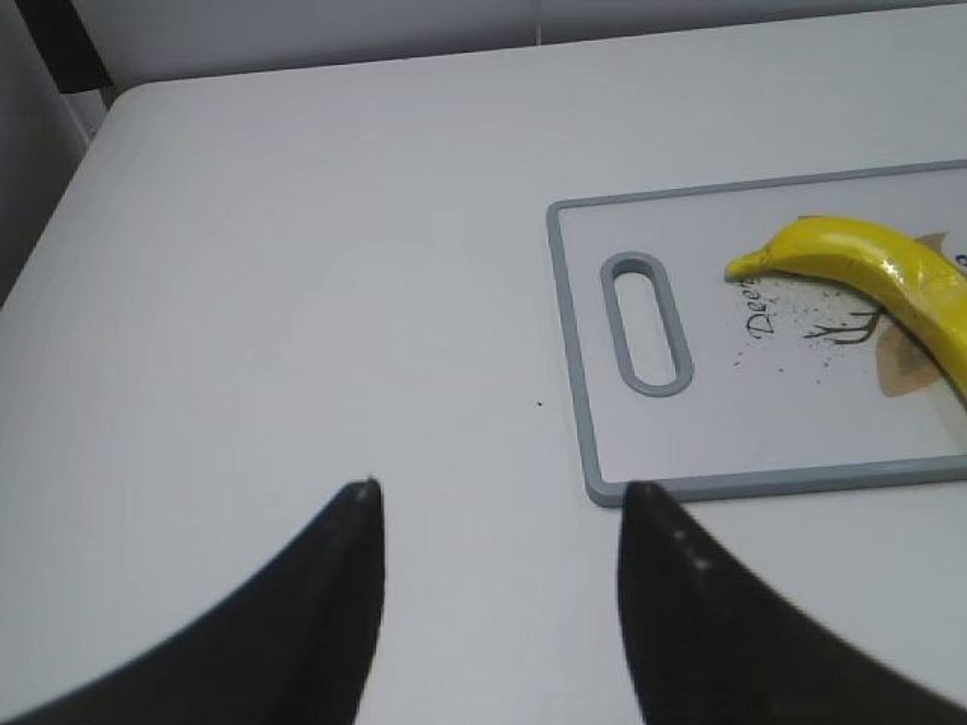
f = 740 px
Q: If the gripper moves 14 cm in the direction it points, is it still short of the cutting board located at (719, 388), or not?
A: yes
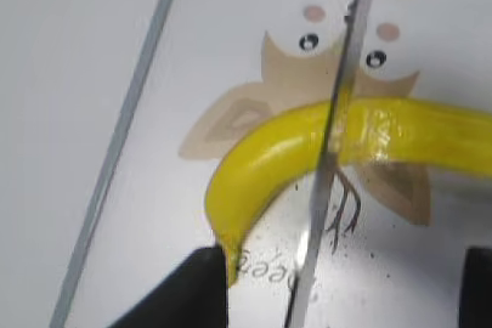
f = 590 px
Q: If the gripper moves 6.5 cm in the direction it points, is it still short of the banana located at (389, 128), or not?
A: yes
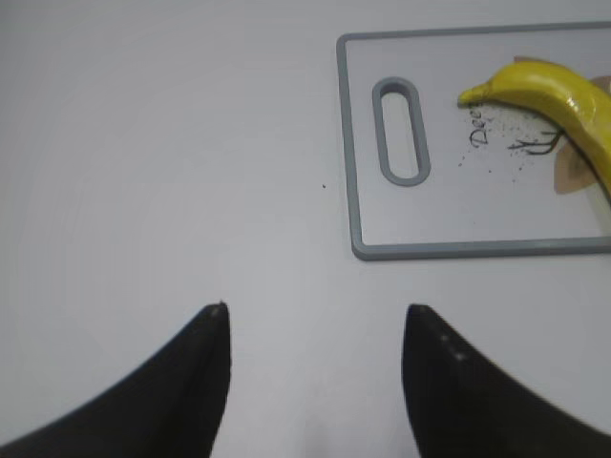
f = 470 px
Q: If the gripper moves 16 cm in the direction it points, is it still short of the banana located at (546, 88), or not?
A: yes
